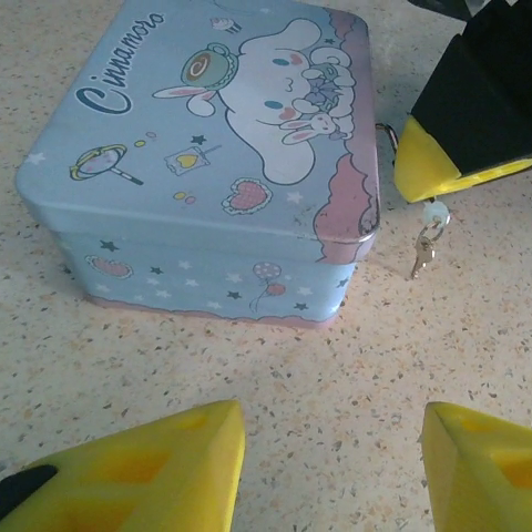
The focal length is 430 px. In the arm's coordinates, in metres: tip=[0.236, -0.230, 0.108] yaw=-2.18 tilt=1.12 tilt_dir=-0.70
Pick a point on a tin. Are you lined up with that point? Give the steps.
Tin: at (205, 155)
Spot straight below the gripper: (287, 495)
Gap right in the image ≈ -0.047 m
Gap up in the image ≈ 0.105 m
Image right, in the arm's axes = (cos(yaw), sin(yaw)) = (cos(-2.18), sin(-2.18)) = (-0.572, -0.820)
Image up, in the arm's axes = (-sin(yaw), cos(yaw)) = (0.820, -0.572)
Move = gap right · image right + gap up · image up = -0.047 · (-0.572, -0.820) + 0.105 · (0.820, -0.572) = (0.113, -0.022) m
New position = tip + move = (0.236, -0.230) + (0.113, -0.022) = (0.349, -0.252) m
Length of the move = √(0.113² + (-0.022)²) = 0.115 m
Lined up (within 0.02 m)? 0.115 ≥ 0.02, so no
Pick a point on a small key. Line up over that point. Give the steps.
Small key: at (422, 255)
Spot straight below the gripper: (287, 495)
Gap right in the image ≈ 0.065 m
Gap up in the image ≈ 0.121 m
Image right, in the arm's axes = (cos(yaw), sin(yaw)) = (cos(-2.18), sin(-2.18)) = (-0.572, -0.820)
Image up, in the arm's axes = (-sin(yaw), cos(yaw)) = (0.820, -0.572)
Move = gap right · image right + gap up · image up = 0.065 · (-0.572, -0.820) + 0.121 · (0.820, -0.572) = (0.062, -0.123) m
New position = tip + move = (0.236, -0.230) + (0.062, -0.123) = (0.298, -0.353) m
Length of the move = √(0.062² + (-0.123)²) = 0.138 m
Lined up before moving (within 0.02 m)? 0.138 ≥ 0.02, so no
